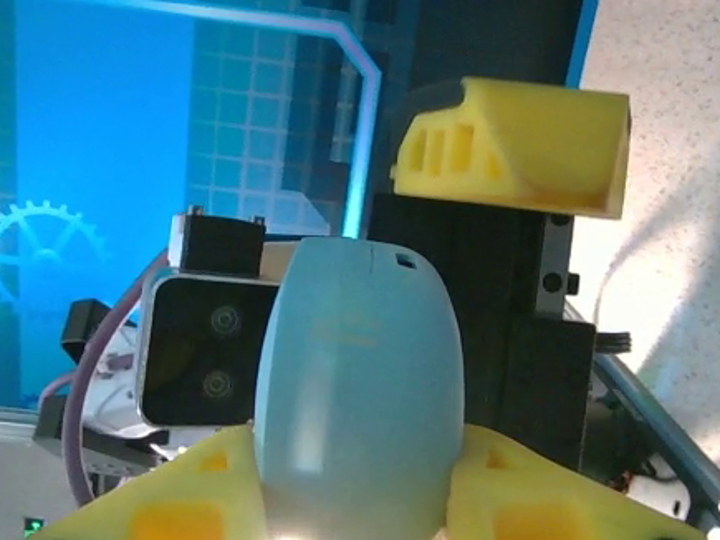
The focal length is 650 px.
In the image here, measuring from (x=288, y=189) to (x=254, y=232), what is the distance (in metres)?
0.563

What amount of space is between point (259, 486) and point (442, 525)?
0.022m

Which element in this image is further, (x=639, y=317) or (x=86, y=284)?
(x=86, y=284)

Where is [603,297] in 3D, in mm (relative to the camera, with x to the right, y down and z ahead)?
(208, 23, 559)

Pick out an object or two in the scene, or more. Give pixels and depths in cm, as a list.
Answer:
- case (356,390): 7.6 cm

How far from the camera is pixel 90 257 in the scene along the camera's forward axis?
76.3cm

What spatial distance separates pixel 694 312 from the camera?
1.411ft

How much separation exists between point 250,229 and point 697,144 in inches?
14.67

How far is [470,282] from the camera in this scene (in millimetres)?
188

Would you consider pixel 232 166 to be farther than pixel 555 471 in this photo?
Yes

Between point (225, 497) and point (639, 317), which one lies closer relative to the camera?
point (225, 497)

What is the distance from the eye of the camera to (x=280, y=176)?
73.8 cm

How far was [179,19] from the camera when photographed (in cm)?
67.3

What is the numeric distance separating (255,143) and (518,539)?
2.261ft

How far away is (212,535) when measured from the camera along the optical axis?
0.232 ft

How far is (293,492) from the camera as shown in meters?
0.076

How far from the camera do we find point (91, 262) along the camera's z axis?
76.5 centimetres

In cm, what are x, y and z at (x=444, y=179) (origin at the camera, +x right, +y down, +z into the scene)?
(1.8, -2.0, 14.1)
